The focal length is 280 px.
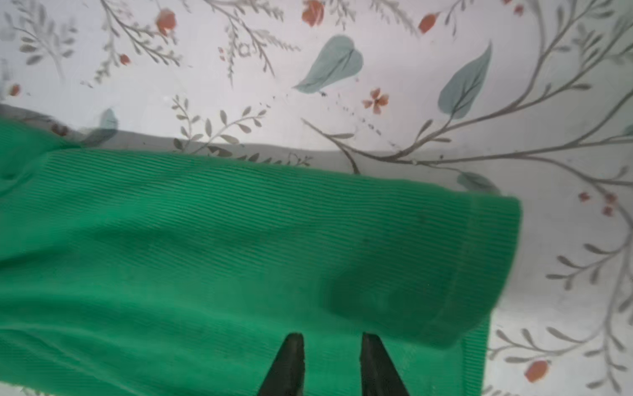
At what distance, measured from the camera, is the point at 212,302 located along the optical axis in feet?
0.431

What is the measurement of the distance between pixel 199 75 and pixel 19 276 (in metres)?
0.134

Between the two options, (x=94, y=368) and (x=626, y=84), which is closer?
(x=626, y=84)

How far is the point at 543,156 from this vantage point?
0.114 meters

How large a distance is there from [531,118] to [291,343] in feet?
0.412

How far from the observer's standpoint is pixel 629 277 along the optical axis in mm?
110

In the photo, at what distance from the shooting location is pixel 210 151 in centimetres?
14.8

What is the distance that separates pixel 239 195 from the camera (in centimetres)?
12.8

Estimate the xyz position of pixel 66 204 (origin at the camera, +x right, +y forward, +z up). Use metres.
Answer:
(-0.123, 0.147, -0.003)

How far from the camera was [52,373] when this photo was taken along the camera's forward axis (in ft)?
0.552

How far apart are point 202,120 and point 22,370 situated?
0.166 m

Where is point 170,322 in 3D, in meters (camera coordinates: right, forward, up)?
(-0.072, 0.145, -0.057)

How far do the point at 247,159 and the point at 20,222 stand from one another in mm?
121

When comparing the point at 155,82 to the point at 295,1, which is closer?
the point at 295,1

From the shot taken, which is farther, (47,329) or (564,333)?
(47,329)

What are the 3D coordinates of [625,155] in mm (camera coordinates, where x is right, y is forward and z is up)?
(126, 107, 16)

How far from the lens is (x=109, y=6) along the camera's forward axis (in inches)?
6.06

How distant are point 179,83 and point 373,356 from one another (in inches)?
5.79

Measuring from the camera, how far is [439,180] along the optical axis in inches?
4.89

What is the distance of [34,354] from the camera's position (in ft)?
0.554

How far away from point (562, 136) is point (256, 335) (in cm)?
15.9
